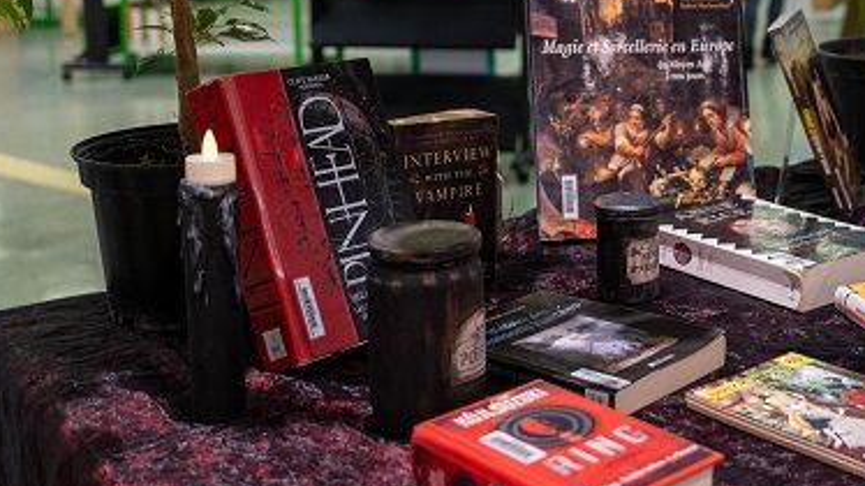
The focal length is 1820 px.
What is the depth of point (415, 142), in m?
1.406
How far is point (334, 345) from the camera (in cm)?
128.5
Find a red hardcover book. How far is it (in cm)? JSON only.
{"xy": [570, 484], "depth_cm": 102.2}
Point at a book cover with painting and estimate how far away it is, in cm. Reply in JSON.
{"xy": [634, 100], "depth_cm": 159.0}
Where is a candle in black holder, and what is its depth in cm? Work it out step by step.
Pixel: (211, 285)
Opposite edges: (206, 133), (218, 422)
Size in pixels = sqrt((218 - 206)^2 + (422 - 133)^2) = 289 px
Real size ≈ 18.7 cm
Distance from the camera = focal length * real size / size in pixels = 1820 * 18.7 / 289 = 117.8 cm
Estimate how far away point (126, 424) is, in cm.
119.4
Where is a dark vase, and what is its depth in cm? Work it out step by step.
Pixel: (137, 221)
Opposite edges: (126, 130), (151, 327)
Size in pixels = sqrt((151 - 126)^2 + (327 - 130)^2) = 199 px
Real size ≈ 14.6 cm
Distance from the camera = focal length * real size / size in pixels = 1820 * 14.6 / 199 = 133.5 cm
